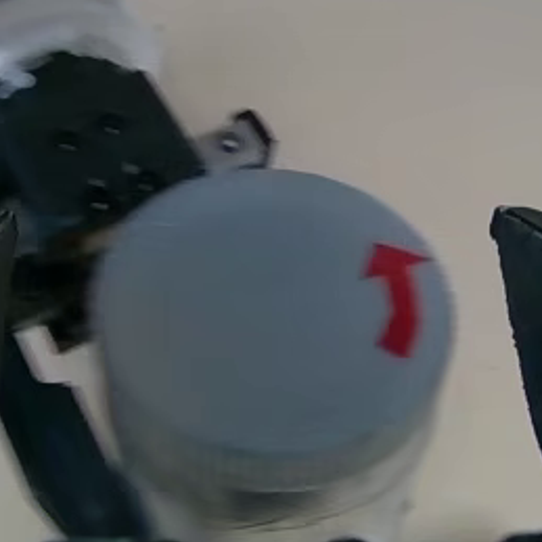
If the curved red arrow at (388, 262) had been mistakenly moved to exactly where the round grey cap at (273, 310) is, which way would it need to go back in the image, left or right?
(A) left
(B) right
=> (B) right
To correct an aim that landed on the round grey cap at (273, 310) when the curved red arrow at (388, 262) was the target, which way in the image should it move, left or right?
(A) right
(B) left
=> (A) right
